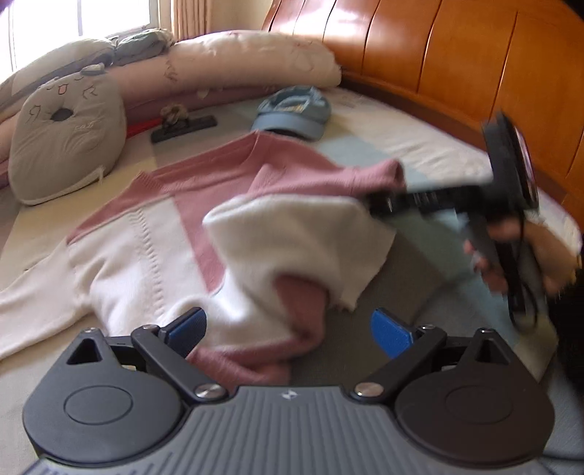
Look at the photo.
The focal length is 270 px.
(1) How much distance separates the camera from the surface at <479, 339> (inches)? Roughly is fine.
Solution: 3 inches.
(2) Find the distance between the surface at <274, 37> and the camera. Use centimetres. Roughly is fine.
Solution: 71 centimetres.
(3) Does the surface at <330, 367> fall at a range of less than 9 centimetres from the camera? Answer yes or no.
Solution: No.
